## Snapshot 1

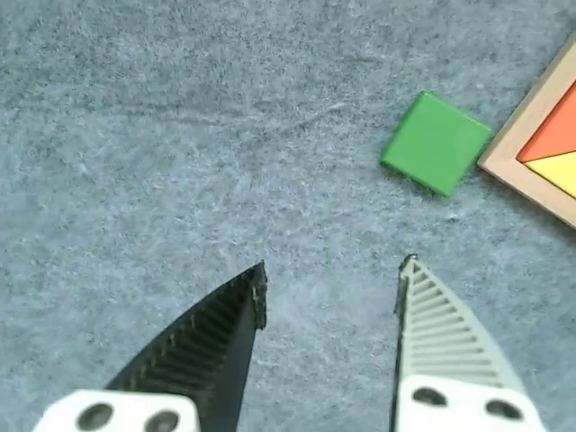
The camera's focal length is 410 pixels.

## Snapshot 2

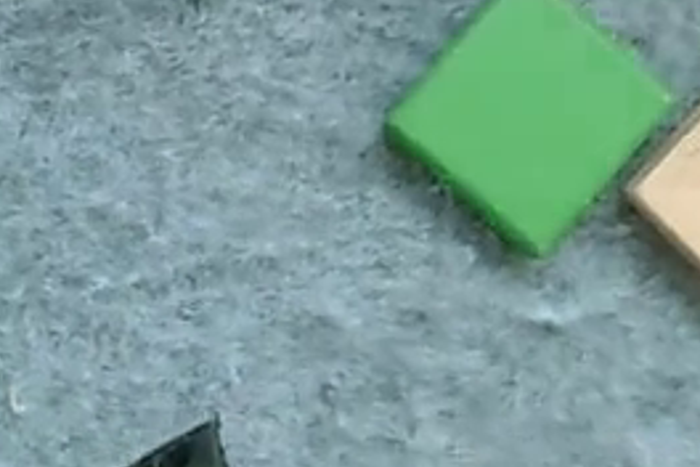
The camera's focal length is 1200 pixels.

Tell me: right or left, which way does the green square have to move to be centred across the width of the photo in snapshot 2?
left
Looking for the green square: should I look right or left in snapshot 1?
right
